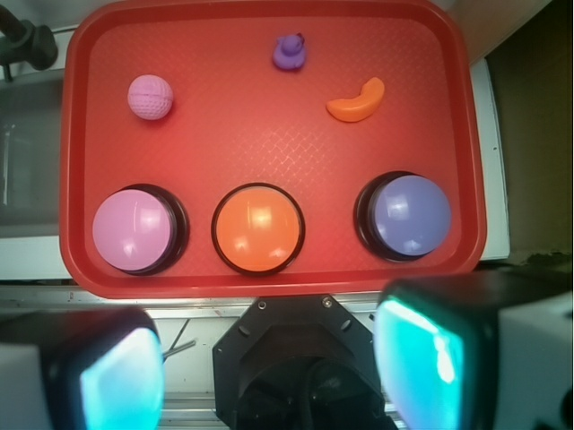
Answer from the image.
1. If the camera swivels sideways, in which direction, right or left, does the blue-purple button seen at (409, 214) get centred before it is lost?
A) left
B) right
B
2. After rotating the image 180 degrees, would the pink golf ball be shown higher than the pink button seen at (134, 230)?
A) yes
B) no
B
3. If a robot mixed up left and right and fetched what it thought was the right one of the orange button seen at (258, 228) and the blue-purple button seen at (409, 214) in this image, which would it bring, the orange button seen at (258, 228) or the blue-purple button seen at (409, 214)?
A) the blue-purple button
B) the orange button
B
4. If the pink golf ball were set centered on the orange button seen at (258, 228), would some of the orange button seen at (258, 228) still show around it when seen from above?
A) no
B) yes
B
5. Going to the pink button seen at (134, 230) after the purple duck, would the gripper head right or left?
A) left
B) right
A
6. Tap the pink button seen at (134, 230) on its side farthest from the orange button seen at (258, 228). Does it scoot right or left as the camera sees it?
A) left
B) right
B
